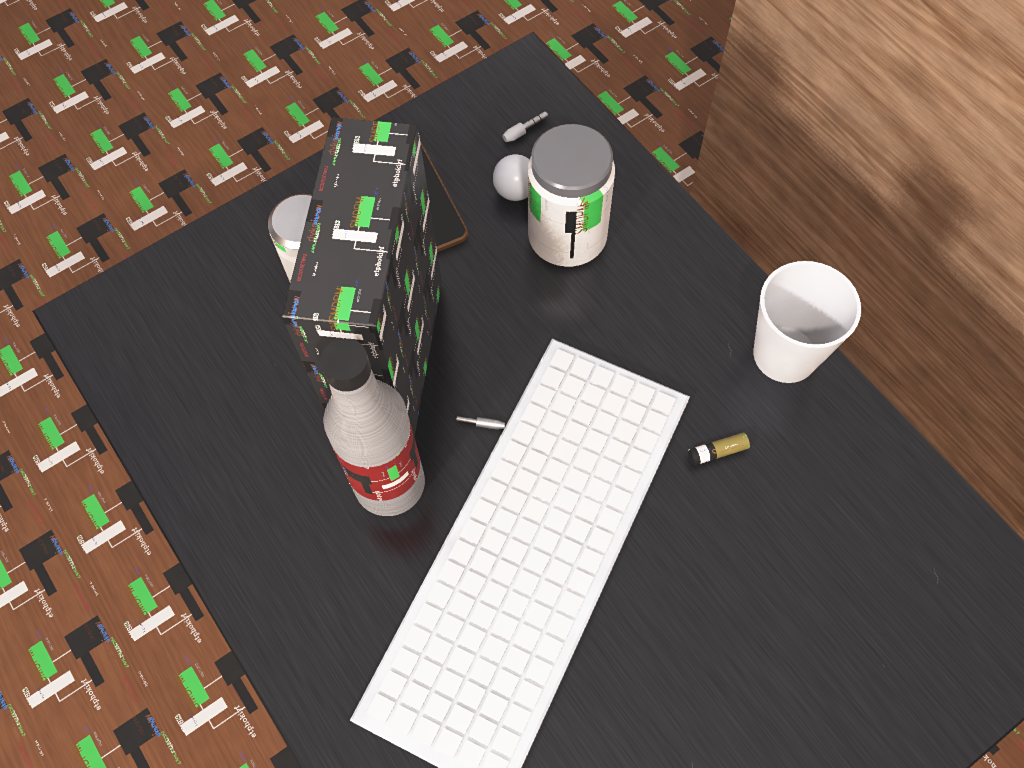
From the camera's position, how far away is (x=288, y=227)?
0.811 m

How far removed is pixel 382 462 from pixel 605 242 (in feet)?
1.089

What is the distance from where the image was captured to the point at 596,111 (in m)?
1.024

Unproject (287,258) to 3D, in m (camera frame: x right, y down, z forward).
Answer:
(-0.181, -0.101, 0.826)

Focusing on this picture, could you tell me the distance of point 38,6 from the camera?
2.121 meters

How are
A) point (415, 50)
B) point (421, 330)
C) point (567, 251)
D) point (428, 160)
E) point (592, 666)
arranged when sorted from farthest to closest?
point (415, 50)
point (428, 160)
point (567, 251)
point (421, 330)
point (592, 666)

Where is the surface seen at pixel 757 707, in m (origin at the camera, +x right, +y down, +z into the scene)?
(0.187, 0.246, 0.779)

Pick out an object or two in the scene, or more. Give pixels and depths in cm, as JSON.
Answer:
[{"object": "keyboard", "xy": [522, 566], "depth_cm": 81.4}, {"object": "plug", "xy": [522, 128], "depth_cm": 100.3}]

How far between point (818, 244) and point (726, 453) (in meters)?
0.679

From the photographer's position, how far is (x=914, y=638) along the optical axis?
0.799 m

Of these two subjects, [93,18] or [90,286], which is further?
[93,18]

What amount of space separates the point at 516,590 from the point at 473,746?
0.121 metres

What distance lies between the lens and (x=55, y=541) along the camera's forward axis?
163.1 centimetres

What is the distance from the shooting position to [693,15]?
2080 mm

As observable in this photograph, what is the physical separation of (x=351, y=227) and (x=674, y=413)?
0.326 meters

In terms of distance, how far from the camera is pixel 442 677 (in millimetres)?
775

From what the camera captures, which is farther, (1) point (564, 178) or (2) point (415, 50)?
(2) point (415, 50)

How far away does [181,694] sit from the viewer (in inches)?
60.10
